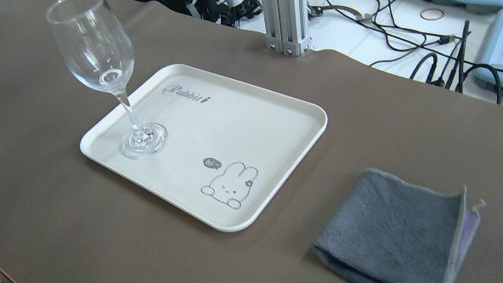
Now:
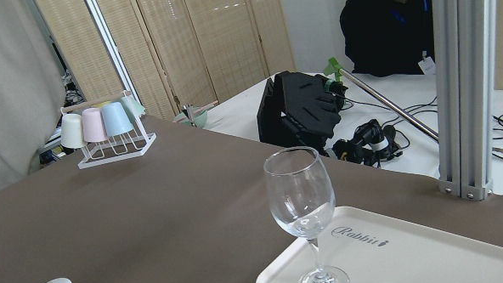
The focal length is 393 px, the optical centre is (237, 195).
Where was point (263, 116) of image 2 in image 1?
out of view
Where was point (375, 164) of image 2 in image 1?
[236, 23]
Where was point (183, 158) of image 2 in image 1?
[31, 13]
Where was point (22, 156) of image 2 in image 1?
out of view
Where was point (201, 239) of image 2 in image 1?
[38, 102]
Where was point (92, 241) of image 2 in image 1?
out of view
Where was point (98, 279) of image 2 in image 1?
out of view
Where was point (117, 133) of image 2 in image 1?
out of view
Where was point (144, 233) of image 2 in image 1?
out of view
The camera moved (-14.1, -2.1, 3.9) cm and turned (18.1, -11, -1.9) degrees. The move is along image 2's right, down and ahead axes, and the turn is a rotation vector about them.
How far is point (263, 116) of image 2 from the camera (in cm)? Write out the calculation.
Same point in image 1: out of view, so can't triangulate
Depth ~ 104.6 cm
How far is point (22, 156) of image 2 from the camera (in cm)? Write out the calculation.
Same point in image 1: out of view, so can't triangulate
Depth ~ 177.1 cm
